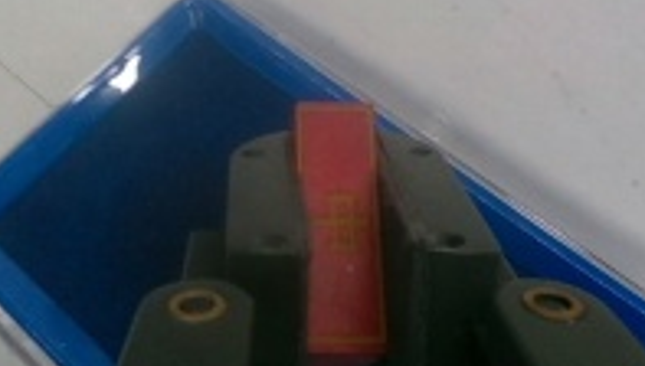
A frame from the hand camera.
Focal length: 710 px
Question: Say the depth of the blue box @ (x=116, y=155).
(1) 30.6 centimeters (2) 61.9 centimeters (3) 15.1 centimeters (4) 125.4 centimeters
Answer: 3

Question: quick q: point (x=198, y=207) farther from cam than the small red block @ (x=345, y=236)?
(1) No (2) Yes
Answer: 2

Question: I'd like the distance from the camera to point (x=348, y=171).
(1) 14.9 centimeters (2) 9.9 centimeters
Answer: 2

Question: The blue box @ (x=116, y=155) and the small red block @ (x=345, y=236): distance?
(1) 1.7 centimeters (2) 3.6 centimeters (3) 7.5 centimeters
Answer: 3

Question: Order point (x=581, y=256) and point (x=217, y=1) by distance to the camera: which is closest?
(1) point (x=217, y=1) (2) point (x=581, y=256)
Answer: 2

Question: Of point (x=73, y=331) and point (x=319, y=236), which has the smaller depth?
(1) point (x=319, y=236) (2) point (x=73, y=331)
Answer: 1

Question: distance point (x=73, y=331) and point (x=319, y=236)
(1) 3.3 centimeters (2) 1.6 centimeters (3) 6.7 centimeters
Answer: 3

Question: i need the depth for point (x=404, y=220)
(1) 8.3 centimeters (2) 27.2 centimeters (3) 15.0 centimeters (4) 4.6 centimeters
Answer: 1

